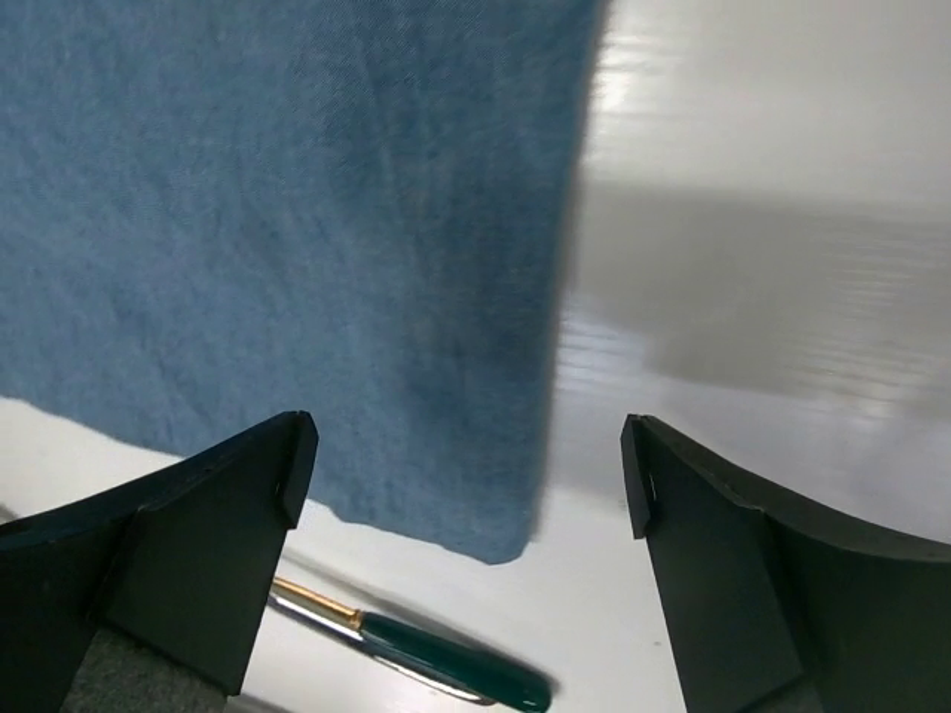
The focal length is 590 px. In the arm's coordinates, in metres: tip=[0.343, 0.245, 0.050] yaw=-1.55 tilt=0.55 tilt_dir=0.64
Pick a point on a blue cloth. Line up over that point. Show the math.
Blue cloth: pixel (289, 204)
Spot straight below the gripper: (501, 379)
Offset right in the picture ≈ -0.066 m
Offset up in the picture ≈ 0.047 m
Picture right, in the arm's axes = (cos(yaw), sin(yaw)) = (cos(-1.55), sin(-1.55)) = (0.021, -1.000)
Picture up, in the arm's axes = (-sin(yaw), cos(yaw)) = (1.000, 0.021)
Move = offset right · picture right + offset up · picture up = -0.066 · (0.021, -1.000) + 0.047 · (1.000, 0.021) = (0.046, 0.067) m
Goal = tip + move = (0.343, 0.245) + (0.046, 0.067) = (0.389, 0.312) m
Length of the move = √(0.046² + 0.067²) = 0.081 m
Lined up to begin with (within 0.02 m)? 0.081 ≥ 0.02, so no
